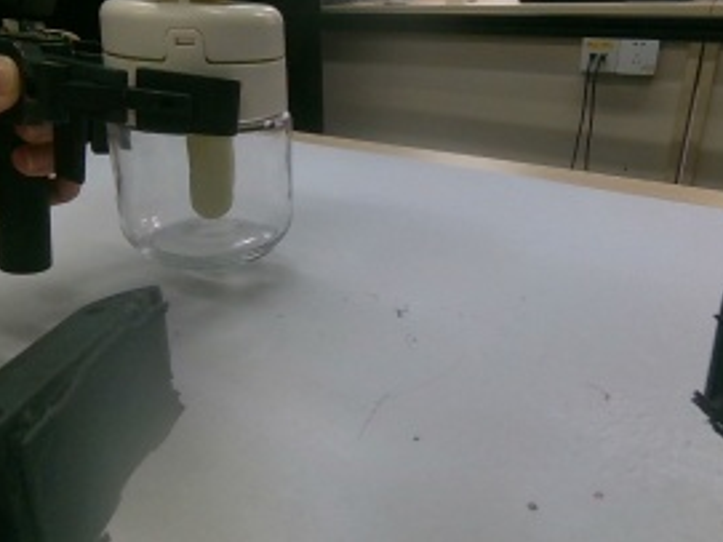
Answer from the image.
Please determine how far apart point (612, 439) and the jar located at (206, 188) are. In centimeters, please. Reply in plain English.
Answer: The jar located at (206, 188) lies at a distance from point (612, 439) of about 20.3 centimeters.
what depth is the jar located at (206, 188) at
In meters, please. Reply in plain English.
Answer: Relative to the camera, the jar located at (206, 188) sits at a depth of 0.275 meters.
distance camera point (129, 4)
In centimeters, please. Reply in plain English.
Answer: Point (129, 4) is at a depth of 24.7 centimeters.
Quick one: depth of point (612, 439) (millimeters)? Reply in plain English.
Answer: Point (612, 439) is at a depth of 200 millimeters.
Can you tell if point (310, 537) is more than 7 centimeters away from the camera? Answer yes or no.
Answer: Yes.
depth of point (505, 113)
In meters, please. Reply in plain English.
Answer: Point (505, 113) is at a depth of 1.536 meters.
